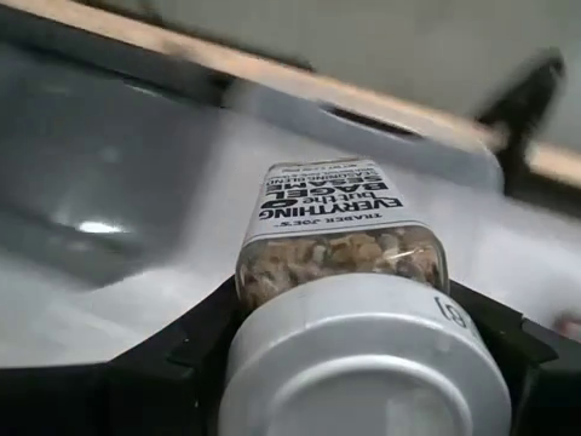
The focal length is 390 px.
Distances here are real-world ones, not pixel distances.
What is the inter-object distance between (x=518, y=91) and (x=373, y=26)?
11.8cm

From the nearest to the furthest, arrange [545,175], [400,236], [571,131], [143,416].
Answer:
[143,416] < [400,236] < [545,175] < [571,131]

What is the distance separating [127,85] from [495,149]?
0.869 feet

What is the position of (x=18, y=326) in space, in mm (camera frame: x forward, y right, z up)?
(288, -196, -78)

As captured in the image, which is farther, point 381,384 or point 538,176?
point 538,176

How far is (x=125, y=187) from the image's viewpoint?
29.0 cm

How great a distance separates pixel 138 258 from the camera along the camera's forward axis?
285 millimetres

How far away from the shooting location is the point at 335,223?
0.085 meters

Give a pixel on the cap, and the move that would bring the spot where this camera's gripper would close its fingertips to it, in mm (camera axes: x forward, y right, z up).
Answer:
[366, 345], offset (-51, -4, 0)

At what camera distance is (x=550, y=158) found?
0.856ft

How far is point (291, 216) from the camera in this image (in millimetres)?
91

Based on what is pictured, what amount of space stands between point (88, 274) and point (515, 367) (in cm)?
29.1

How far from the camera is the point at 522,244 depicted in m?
0.264

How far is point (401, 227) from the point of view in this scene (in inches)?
3.16

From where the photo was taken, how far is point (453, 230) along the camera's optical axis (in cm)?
26.8

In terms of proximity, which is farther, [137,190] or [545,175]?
[137,190]

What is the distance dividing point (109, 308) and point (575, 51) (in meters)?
0.394

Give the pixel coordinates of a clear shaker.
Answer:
[341,236]

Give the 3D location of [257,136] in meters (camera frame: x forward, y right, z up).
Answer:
(0.287, -0.024, 0.059)
